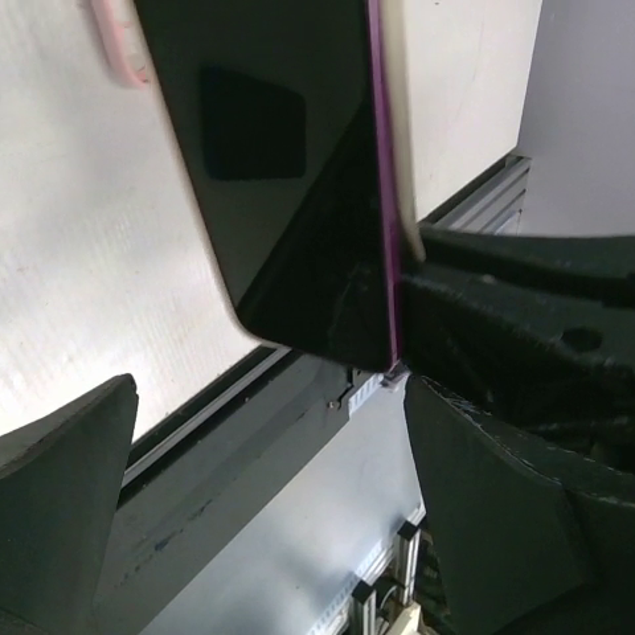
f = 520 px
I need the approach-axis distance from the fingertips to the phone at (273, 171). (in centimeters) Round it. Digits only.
4

